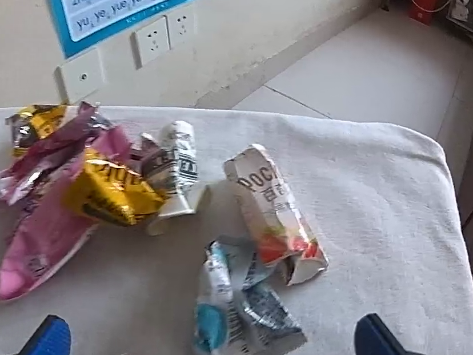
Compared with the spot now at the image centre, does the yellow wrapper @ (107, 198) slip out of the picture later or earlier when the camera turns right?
Earlier.
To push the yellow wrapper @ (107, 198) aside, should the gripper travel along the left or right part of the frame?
Left.
